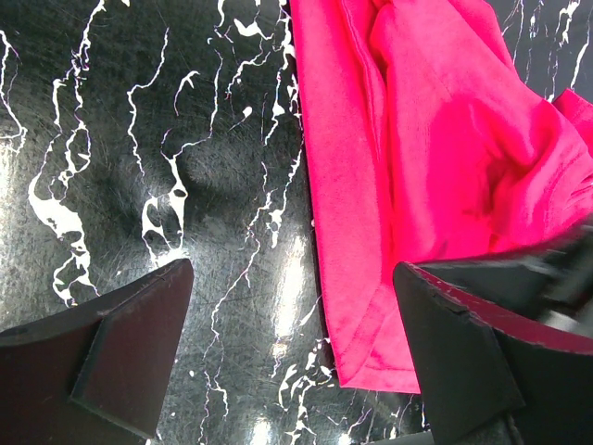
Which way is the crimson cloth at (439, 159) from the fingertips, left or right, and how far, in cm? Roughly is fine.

11 to the right

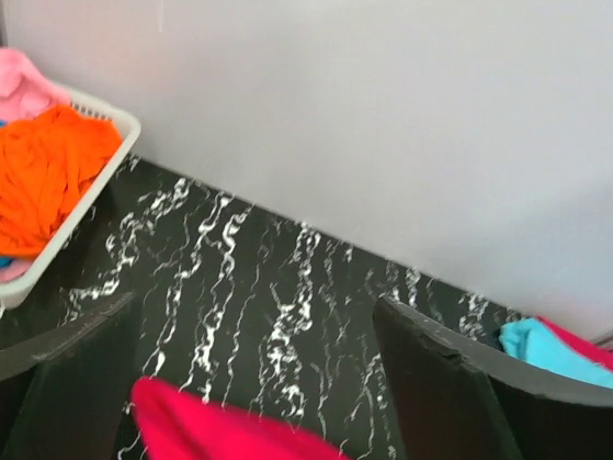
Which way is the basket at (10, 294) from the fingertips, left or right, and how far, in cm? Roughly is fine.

25 to the left

